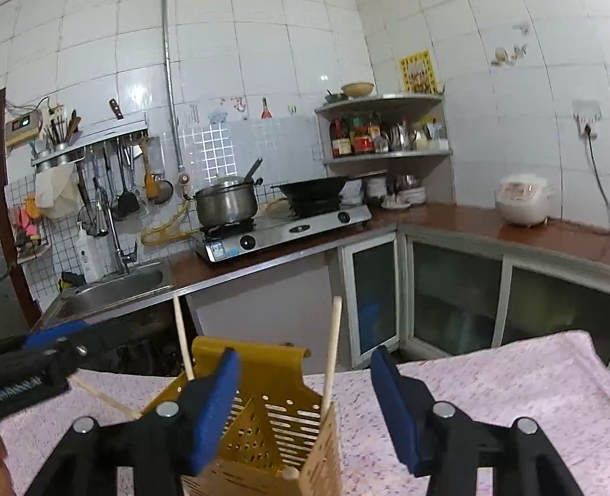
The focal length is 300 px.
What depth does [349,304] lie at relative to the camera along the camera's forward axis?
1207mm

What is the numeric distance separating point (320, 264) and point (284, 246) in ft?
0.58

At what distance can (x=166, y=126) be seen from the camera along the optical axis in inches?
49.35

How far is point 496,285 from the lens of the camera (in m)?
0.91

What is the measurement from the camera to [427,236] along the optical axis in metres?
1.15

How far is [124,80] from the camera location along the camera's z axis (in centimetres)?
109.8

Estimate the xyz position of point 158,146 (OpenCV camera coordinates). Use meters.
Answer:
(-0.674, -0.482, 1.217)

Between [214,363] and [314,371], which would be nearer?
[214,363]

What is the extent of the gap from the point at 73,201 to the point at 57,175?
0.453ft

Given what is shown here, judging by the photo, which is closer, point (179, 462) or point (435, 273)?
point (179, 462)

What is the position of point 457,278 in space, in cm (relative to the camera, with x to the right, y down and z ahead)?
(61.7, 11.3, 109.7)

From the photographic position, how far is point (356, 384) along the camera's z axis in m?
0.37

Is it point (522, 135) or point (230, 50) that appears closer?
point (522, 135)

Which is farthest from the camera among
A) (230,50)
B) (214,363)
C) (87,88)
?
(230,50)

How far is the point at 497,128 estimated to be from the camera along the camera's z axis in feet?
3.92

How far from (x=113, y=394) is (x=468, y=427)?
1.709 ft

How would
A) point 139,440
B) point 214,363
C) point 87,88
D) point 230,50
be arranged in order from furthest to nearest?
point 230,50 → point 87,88 → point 214,363 → point 139,440

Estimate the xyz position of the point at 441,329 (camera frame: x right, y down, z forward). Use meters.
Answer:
(0.623, 0.362, 1.224)

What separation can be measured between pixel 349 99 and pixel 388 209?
645 millimetres

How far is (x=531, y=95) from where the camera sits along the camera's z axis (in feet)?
3.18

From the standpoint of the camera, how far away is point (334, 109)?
1.57m

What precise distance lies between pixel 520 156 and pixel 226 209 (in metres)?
1.37

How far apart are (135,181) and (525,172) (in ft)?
6.00
